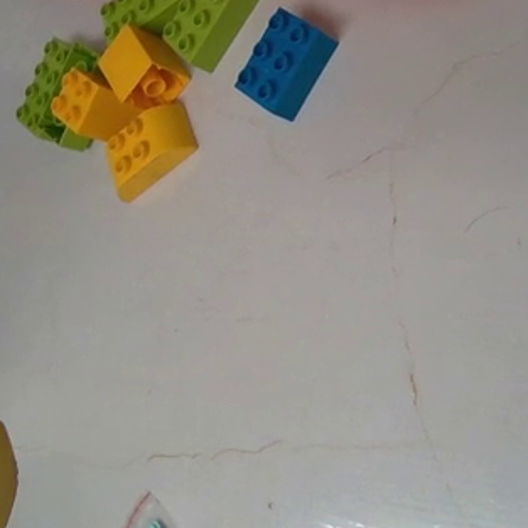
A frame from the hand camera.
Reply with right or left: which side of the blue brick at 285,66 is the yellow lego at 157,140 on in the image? left
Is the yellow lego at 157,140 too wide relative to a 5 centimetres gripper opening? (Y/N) N
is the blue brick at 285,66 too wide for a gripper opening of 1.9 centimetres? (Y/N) Y
